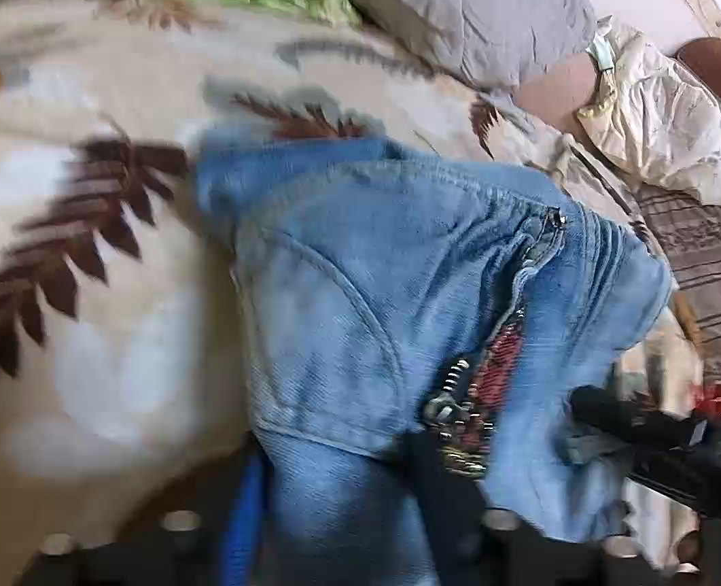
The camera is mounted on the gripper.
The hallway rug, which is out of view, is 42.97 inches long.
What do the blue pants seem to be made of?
Denim
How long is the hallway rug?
42.97 inches
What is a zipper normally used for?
Fastening an opening closed
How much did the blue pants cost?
Can't tell from the photo
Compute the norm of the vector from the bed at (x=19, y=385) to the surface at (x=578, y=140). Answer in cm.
Approximately 84.0 centimetres
